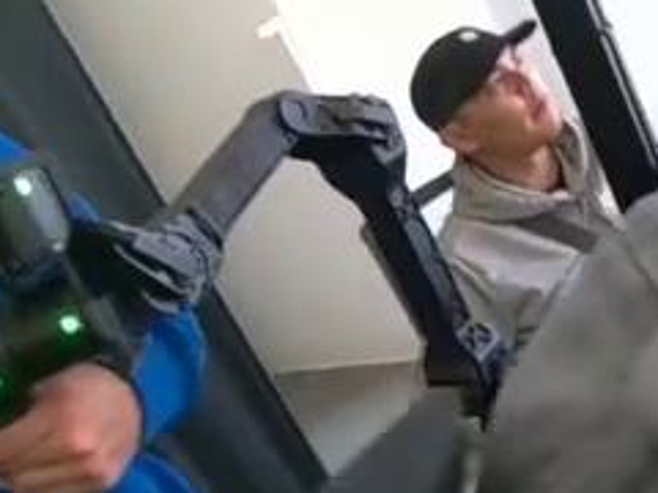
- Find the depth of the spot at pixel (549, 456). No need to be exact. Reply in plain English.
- Its depth is about 86 millimeters.
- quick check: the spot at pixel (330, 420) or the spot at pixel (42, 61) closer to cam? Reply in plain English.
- The spot at pixel (42, 61) is closest.
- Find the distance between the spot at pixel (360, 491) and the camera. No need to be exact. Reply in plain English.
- Roughly 75 millimeters.
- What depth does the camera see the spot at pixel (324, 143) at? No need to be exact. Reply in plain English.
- It's about 747 millimeters away.
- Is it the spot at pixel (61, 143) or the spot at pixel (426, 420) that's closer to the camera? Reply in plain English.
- The spot at pixel (426, 420) is closest.
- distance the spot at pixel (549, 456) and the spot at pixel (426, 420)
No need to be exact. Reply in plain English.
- My estimate is 13 millimeters.
